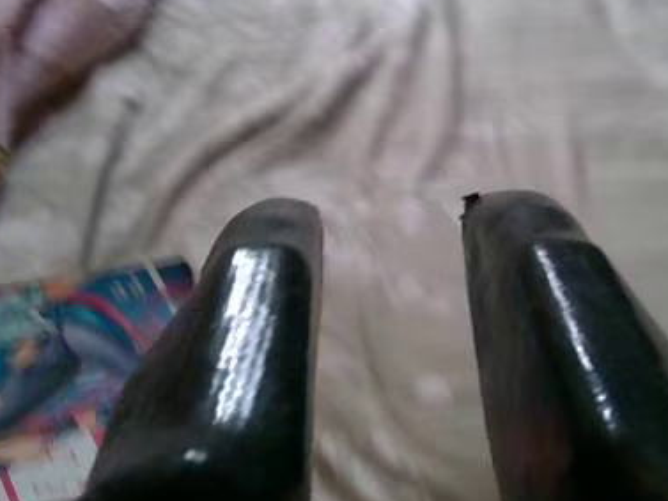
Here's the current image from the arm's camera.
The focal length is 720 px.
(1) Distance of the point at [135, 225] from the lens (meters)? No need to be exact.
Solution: That's 0.51 meters.
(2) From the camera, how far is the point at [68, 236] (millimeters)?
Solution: It's about 498 millimeters away.
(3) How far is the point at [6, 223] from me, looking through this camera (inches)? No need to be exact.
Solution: About 20 inches from the camera.
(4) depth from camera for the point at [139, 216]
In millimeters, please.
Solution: Roughly 511 millimeters from the viewpoint.
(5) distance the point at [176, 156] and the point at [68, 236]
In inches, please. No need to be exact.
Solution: 4 inches or so.
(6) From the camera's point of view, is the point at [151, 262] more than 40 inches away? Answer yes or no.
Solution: no
